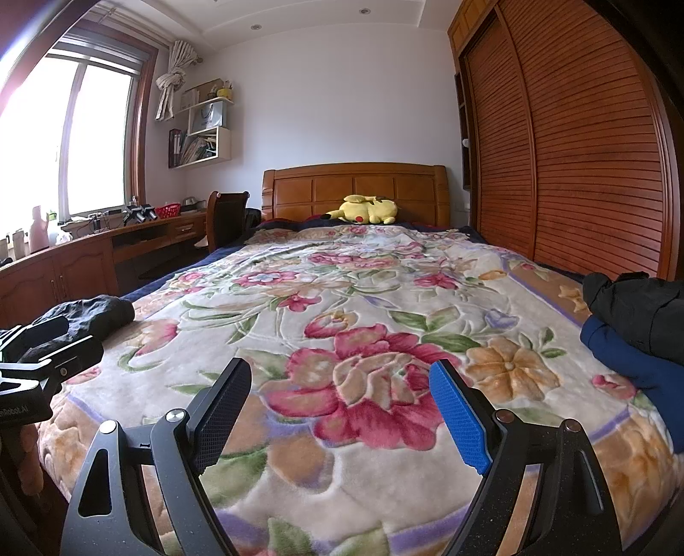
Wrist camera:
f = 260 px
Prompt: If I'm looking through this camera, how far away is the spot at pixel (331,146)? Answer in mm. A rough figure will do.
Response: 1911mm

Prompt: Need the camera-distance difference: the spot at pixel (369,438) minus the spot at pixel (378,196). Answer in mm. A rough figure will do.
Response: -1688mm

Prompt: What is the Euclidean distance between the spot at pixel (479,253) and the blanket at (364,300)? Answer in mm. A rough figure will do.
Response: 393mm

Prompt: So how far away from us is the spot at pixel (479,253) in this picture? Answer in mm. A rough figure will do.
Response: 674mm

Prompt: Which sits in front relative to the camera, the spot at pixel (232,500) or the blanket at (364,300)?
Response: The spot at pixel (232,500)

